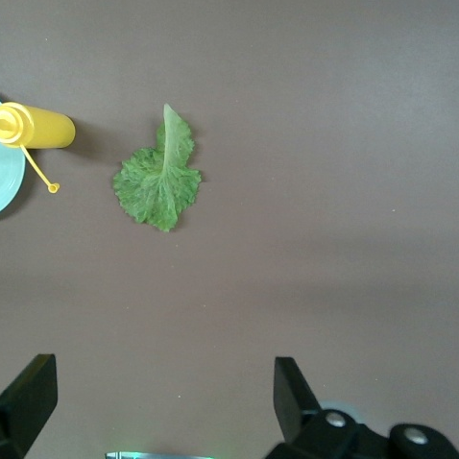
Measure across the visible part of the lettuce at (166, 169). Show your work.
Real size: about 14.5 cm
Edges: (132, 217), (191, 137)
Size in the image = sqrt((191 - 132)^2 + (217 - 137)^2) = 99 px
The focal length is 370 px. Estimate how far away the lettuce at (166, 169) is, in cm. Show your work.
Distance from the camera = focal length * real size / size in the image = 370 * 14.5 / 99 = 54.2 cm
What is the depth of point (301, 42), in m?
0.493
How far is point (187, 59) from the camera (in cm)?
50.2
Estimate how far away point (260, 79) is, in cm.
50.5
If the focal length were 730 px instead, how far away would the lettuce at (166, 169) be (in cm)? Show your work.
Distance from the camera = focal length * real size / size in the image = 730 * 14.5 / 99 = 106.9 cm
